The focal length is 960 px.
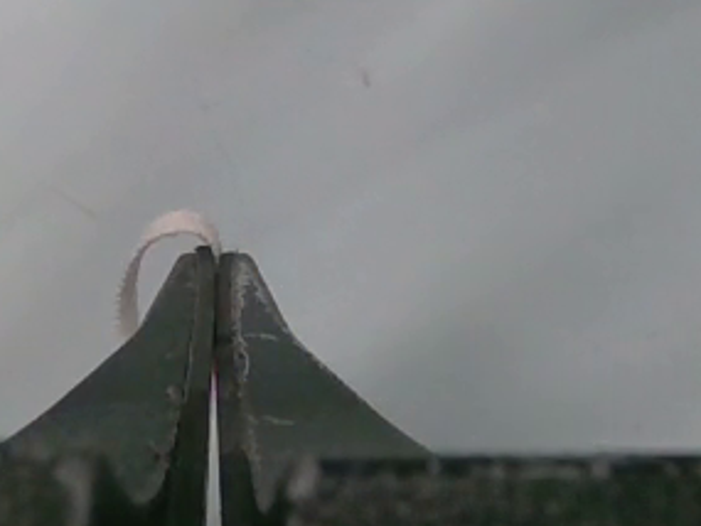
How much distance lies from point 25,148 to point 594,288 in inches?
10.40

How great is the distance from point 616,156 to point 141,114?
20.0 centimetres

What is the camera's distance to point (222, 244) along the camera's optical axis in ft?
1.242

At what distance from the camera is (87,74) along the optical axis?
43.0cm

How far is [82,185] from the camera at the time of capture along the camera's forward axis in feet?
1.369

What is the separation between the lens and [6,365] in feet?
1.357

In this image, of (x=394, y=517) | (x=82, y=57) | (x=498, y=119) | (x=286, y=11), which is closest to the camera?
(x=394, y=517)

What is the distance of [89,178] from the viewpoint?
1.364ft

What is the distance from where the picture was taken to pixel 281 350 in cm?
10.7

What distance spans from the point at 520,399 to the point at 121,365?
9.40 inches

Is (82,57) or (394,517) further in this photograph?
(82,57)

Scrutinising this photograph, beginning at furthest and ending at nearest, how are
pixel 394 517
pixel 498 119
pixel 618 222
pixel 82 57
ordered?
pixel 82 57, pixel 498 119, pixel 618 222, pixel 394 517

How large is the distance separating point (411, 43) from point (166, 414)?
0.976 ft

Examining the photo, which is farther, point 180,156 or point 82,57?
point 82,57

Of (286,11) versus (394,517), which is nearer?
(394,517)

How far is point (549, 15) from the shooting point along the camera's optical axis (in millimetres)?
346

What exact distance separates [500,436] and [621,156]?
0.100 m

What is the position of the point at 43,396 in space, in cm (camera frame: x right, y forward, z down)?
(-13.1, 40.2, 5.7)

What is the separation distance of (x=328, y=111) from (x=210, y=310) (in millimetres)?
262

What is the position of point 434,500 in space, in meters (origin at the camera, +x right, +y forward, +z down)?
(0.003, 0.035, 0.008)

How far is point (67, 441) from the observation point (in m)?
0.079

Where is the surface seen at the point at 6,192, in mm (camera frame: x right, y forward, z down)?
(-162, 436, -33)

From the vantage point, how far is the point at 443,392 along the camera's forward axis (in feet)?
1.097
